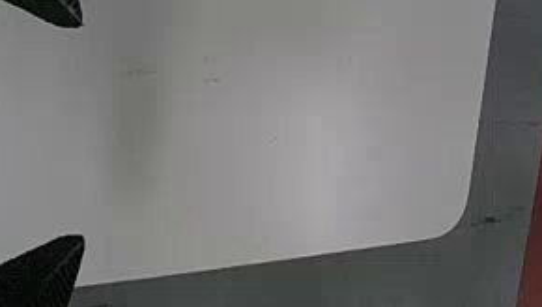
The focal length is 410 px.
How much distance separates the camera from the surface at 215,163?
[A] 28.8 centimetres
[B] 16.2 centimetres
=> A
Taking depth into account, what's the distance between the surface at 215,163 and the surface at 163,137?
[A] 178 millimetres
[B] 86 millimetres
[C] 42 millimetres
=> C
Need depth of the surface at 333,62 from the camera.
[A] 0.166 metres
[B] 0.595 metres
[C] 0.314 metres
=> C
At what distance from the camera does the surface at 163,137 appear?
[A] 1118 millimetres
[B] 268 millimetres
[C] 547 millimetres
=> B
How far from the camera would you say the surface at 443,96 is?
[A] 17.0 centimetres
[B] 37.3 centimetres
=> B
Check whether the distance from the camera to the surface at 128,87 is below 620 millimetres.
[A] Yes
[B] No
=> A
